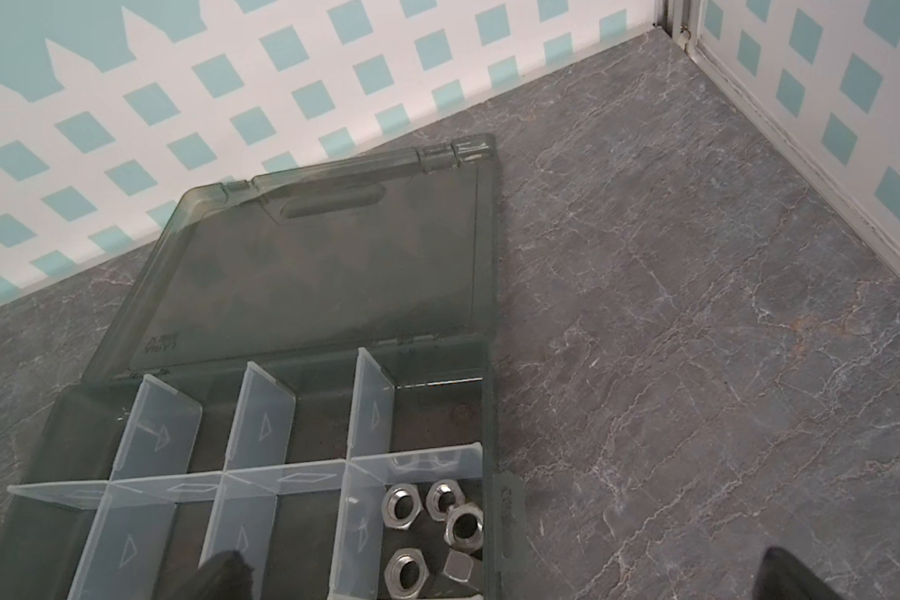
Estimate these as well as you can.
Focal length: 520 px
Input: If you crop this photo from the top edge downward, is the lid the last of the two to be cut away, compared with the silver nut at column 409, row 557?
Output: no
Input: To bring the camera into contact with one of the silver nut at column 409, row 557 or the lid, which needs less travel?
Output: the silver nut
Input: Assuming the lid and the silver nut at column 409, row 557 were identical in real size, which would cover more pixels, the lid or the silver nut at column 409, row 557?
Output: the silver nut
